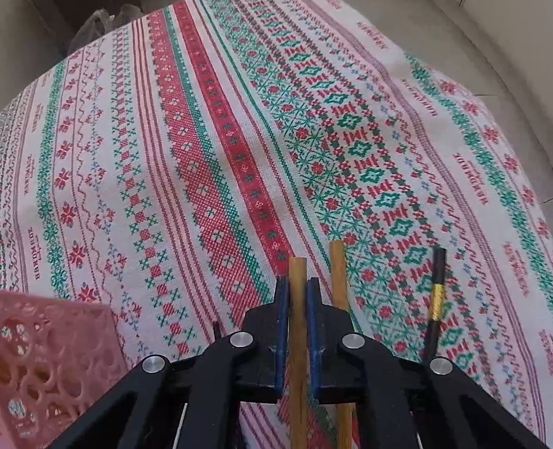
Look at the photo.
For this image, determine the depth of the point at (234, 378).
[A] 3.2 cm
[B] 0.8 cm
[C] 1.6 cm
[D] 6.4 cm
[D]
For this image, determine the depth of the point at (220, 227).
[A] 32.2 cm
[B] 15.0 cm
[B]
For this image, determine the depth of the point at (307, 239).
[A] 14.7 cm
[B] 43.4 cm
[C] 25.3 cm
[A]
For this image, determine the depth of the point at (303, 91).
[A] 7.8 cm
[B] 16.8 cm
[B]
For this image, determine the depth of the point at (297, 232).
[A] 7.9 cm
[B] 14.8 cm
[B]
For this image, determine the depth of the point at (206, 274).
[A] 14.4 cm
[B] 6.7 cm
[A]
